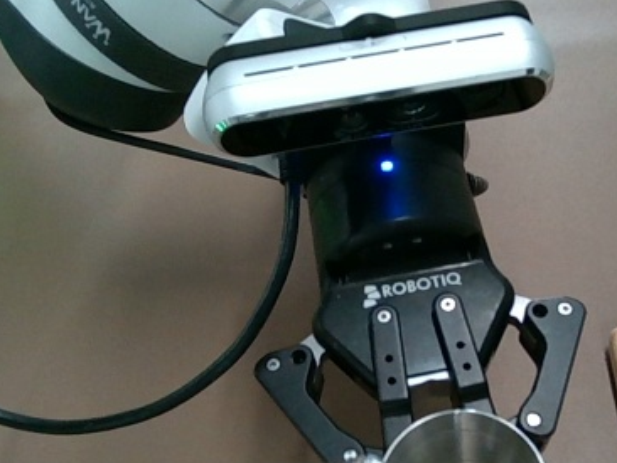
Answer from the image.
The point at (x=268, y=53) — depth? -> 213 mm
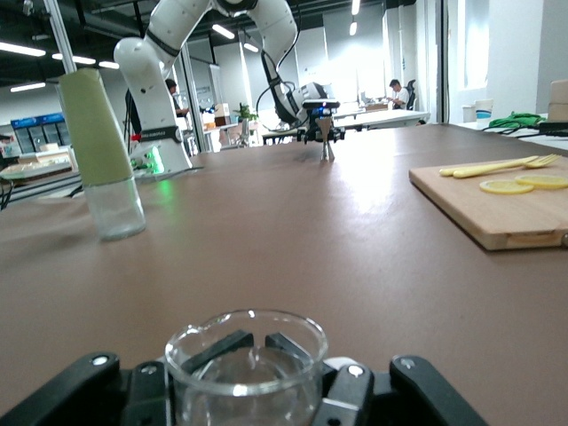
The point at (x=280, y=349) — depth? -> 135 mm
